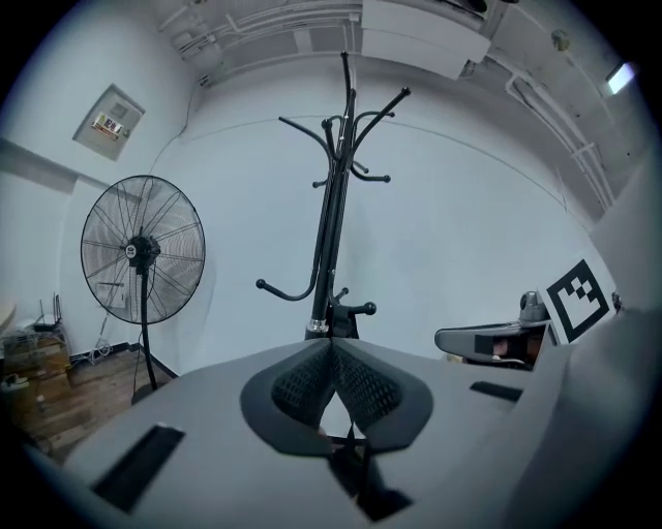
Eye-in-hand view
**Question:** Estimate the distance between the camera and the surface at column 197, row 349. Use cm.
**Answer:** 84.1

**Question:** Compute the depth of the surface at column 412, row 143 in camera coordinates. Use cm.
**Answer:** 89.1

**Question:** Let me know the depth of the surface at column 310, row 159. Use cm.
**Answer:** 92.2

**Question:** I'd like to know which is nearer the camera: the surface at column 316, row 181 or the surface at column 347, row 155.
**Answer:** surface at column 347, row 155

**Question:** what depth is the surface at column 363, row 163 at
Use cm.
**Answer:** 89.0

